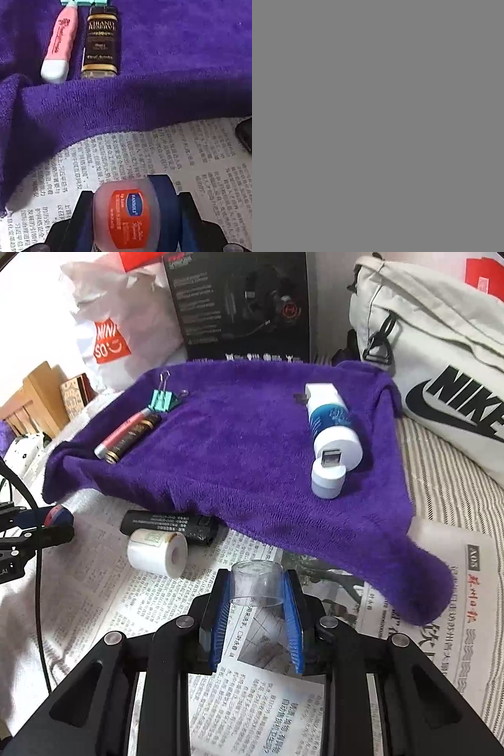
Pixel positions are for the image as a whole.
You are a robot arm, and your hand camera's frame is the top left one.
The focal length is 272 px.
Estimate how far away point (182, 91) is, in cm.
14.0
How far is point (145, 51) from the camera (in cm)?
19.0
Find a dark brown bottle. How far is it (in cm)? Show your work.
Location: (101, 44)
Endpoints: (85, 41), (120, 44)
Apparent span = sqrt((120 - 85)^2 + (44 - 41)^2) = 35 px
True span ≈ 2.5 cm
Depth = focal length * true span / apparent span = 272 * 2.5 / 35 = 19.4 cm
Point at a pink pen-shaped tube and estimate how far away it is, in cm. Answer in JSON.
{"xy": [59, 44], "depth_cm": 17.2}
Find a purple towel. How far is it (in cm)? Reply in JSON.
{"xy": [184, 35], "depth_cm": 20.5}
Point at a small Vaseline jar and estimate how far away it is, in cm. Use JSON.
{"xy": [128, 221], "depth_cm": 10.4}
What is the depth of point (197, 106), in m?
0.153
